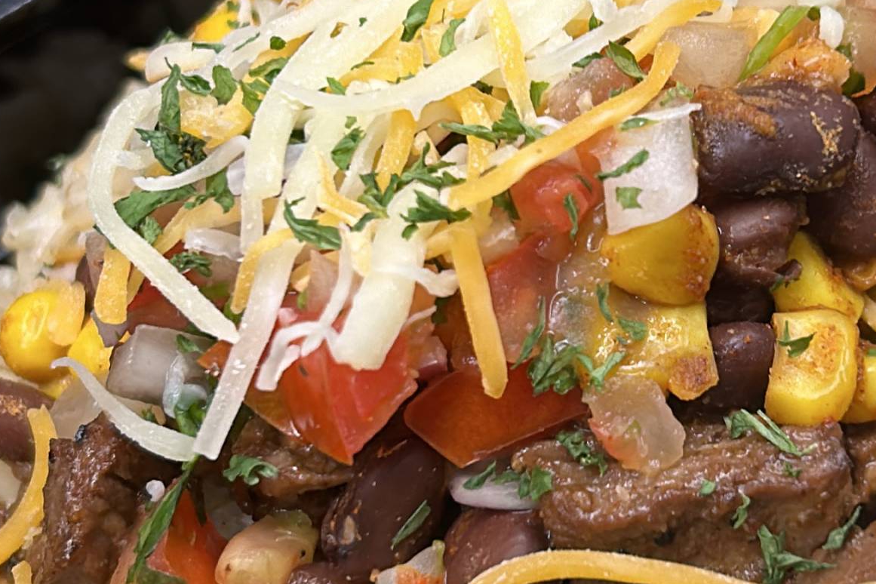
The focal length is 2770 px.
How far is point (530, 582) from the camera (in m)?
0.23
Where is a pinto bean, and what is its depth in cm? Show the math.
Position in the image: (773, 140)
Endpoints: (698, 153), (858, 124)
Span in pixels = sqrt((858 - 698)^2 + (153 - 124)^2) = 163 px
Physical span: about 1.3 cm
Depth = focal length * physical span / span in pixels = 2770 * 1.3 / 163 = 22.1 cm
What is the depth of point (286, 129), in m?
0.23
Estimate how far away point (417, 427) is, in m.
0.23
